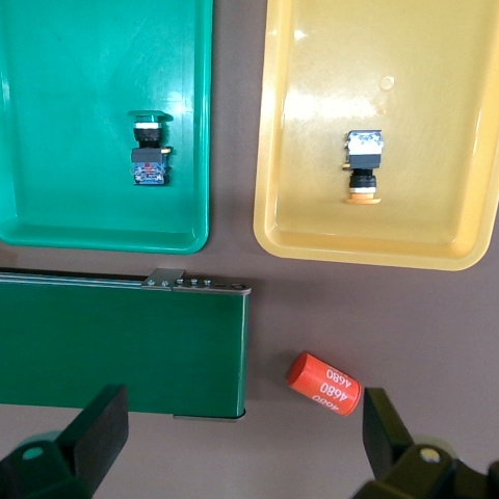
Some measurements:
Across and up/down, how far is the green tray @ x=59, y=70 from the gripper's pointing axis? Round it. 22 cm to the left; 22 cm up
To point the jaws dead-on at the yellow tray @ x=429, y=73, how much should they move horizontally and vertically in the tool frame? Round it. 18 cm to the right; 22 cm up
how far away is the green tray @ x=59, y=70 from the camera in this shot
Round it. ~43 cm
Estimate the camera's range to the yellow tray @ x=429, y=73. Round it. ~43 cm
